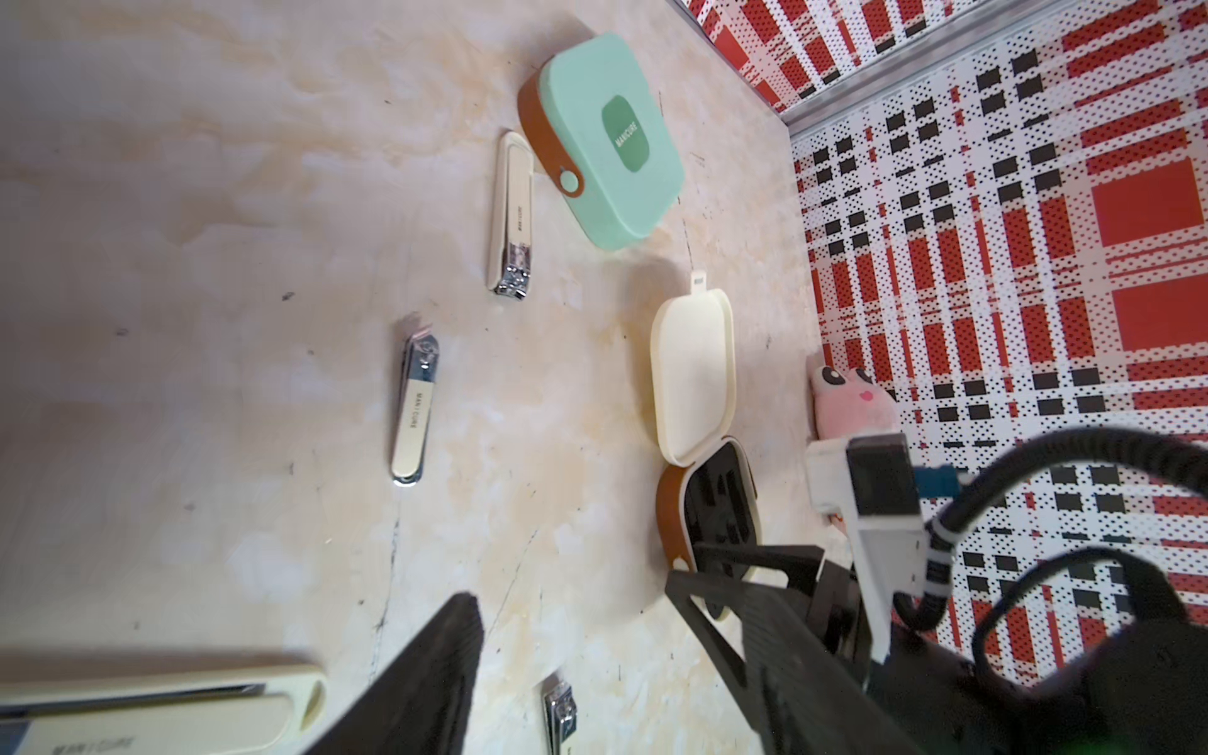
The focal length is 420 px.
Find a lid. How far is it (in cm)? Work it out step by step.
Pixel: (694, 321)
Edges: (689, 294), (699, 459)
Size in the image = √((699 - 689)² + (459 - 294)²) = 165 px
Actual size ≈ 11.3 cm
Depth = focal length · actual size / size in the image = 420 · 11.3 / 165 = 28.8 cm
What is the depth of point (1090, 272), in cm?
49.3
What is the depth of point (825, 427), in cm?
52.4
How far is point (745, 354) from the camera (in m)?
0.419
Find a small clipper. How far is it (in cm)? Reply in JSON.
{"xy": [509, 271], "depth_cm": 20.5}
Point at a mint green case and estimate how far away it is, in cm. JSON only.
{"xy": [598, 103], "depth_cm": 25.1}
